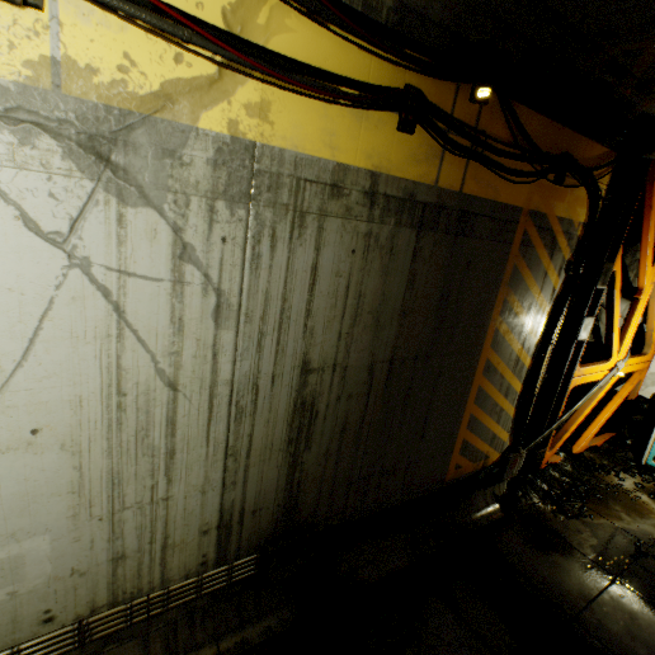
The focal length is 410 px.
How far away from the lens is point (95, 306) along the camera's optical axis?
9.89ft

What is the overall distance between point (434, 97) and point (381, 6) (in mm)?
961

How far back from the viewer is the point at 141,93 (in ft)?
9.09

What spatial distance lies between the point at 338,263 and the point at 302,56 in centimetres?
175

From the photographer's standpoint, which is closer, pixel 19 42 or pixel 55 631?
pixel 19 42

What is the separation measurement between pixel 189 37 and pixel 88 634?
17.0ft

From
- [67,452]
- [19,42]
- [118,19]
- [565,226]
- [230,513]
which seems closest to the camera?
[19,42]

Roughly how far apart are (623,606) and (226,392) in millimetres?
6851

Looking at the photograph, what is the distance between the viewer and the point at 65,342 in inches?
117

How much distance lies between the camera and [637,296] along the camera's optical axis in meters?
9.07

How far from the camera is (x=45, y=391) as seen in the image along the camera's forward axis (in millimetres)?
3004

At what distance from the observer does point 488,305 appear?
5798 millimetres

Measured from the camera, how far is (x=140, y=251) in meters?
3.07

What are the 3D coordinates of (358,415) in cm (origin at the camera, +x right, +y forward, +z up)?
(39, 502, -110)

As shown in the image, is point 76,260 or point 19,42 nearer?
point 19,42

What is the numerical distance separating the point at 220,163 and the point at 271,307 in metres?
1.31

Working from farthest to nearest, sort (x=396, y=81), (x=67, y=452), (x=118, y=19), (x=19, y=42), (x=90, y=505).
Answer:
(x=396, y=81) → (x=90, y=505) → (x=67, y=452) → (x=118, y=19) → (x=19, y=42)

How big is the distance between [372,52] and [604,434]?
11.8m

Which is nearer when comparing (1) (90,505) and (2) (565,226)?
(1) (90,505)

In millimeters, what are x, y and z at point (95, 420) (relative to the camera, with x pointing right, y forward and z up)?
(-1873, 3274, -759)

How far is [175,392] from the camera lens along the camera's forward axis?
11.7 ft

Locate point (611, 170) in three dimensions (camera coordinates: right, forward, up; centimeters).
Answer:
(445, 641, 245)

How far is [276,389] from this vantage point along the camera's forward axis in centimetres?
418
